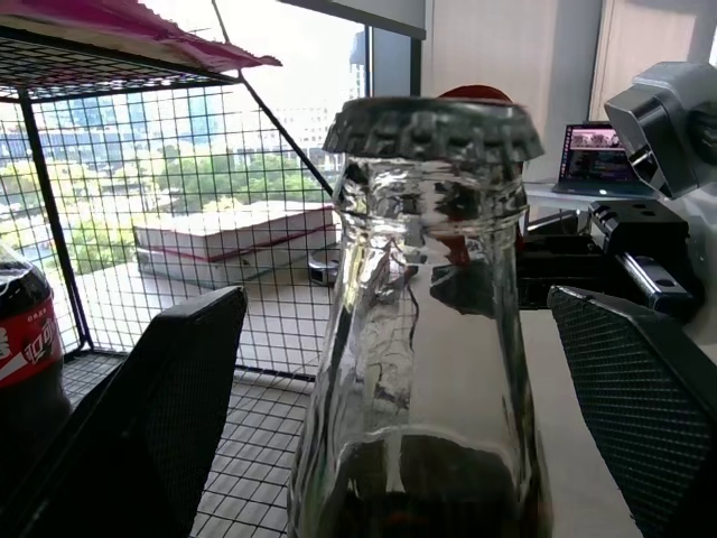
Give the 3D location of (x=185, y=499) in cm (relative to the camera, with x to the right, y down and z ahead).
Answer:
(-2.6, 3.5, 6.6)

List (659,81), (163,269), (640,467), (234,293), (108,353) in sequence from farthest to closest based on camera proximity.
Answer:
1. (163,269)
2. (108,353)
3. (659,81)
4. (234,293)
5. (640,467)

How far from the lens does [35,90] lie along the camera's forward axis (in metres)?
0.264

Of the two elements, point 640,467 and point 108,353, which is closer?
point 640,467

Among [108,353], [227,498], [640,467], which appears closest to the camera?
[640,467]

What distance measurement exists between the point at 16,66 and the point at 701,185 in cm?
29.7

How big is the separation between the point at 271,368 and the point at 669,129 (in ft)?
0.901

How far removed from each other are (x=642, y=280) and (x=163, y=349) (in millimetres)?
158

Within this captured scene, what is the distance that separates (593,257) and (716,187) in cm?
5.1

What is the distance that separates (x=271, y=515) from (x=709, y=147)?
23.2cm

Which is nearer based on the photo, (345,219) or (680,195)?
(345,219)

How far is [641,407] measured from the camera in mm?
68

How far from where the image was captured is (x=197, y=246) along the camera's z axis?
483 mm

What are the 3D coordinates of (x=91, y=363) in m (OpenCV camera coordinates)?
(-0.206, 0.073, 0.335)

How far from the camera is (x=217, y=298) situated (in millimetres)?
86

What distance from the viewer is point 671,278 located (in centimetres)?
15.2

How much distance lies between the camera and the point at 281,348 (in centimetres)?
35.6

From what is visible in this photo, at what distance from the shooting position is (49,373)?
20.8 centimetres

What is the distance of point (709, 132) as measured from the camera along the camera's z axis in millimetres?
149

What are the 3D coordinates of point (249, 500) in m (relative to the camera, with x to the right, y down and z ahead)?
(-0.053, 0.112, 0.211)

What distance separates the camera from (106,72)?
21.7 cm

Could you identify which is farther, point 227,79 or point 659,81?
point 227,79

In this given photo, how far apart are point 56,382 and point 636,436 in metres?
0.245
